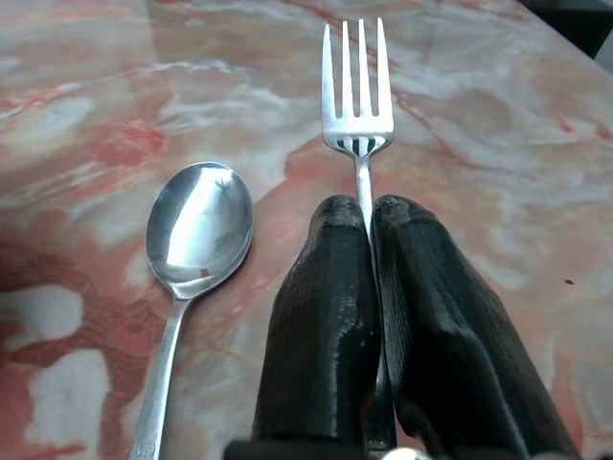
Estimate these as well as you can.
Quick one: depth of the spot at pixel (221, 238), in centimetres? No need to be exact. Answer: Approximately 15 cm.
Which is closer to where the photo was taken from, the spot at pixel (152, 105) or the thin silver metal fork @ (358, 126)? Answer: The nearer one is the thin silver metal fork @ (358, 126).
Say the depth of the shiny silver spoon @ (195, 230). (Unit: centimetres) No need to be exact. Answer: Roughly 14 cm.
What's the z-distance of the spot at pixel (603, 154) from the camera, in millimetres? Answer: I'd estimate 225 mm.
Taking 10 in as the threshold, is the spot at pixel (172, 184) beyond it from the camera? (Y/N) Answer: N
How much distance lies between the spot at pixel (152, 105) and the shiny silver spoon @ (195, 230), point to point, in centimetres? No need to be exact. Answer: It comes to 14 cm.
